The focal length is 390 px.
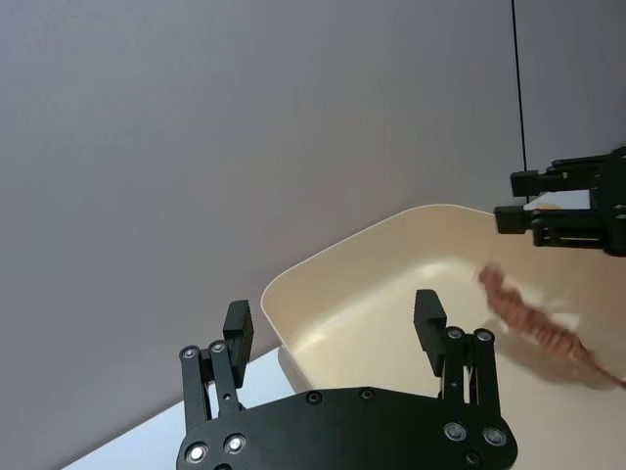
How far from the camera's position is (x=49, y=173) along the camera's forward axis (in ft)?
0.967

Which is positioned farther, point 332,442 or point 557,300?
point 557,300

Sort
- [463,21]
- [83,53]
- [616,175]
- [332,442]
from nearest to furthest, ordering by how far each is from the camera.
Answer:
[332,442] < [616,175] < [83,53] < [463,21]

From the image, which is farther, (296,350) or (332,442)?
(296,350)

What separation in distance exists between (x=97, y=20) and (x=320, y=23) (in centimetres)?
18.9

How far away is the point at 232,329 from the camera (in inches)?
6.34

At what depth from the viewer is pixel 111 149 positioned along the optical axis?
1.017ft

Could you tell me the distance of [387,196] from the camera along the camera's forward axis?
45.4 centimetres

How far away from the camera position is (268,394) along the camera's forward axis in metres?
0.374

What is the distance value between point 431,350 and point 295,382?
9.94 inches

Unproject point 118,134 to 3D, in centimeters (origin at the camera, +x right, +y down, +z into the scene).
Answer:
(-15.7, -8.3, 31.0)

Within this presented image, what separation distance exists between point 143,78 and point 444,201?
37.1 centimetres

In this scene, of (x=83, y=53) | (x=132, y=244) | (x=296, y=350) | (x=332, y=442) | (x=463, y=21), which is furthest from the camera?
(x=463, y=21)

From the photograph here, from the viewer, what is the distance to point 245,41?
0.335 metres

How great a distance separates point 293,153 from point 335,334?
0.189 metres

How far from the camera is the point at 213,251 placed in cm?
37.4

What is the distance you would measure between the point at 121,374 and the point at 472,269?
1.240ft

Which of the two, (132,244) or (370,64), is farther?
(370,64)

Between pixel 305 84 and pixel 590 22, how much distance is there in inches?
17.99

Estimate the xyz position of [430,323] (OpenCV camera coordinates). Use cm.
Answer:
(4.9, 3.6, 15.8)

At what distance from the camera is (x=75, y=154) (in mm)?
299

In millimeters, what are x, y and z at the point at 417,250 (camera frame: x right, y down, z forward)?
(125, 16, 457)

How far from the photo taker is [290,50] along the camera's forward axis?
13.97 inches
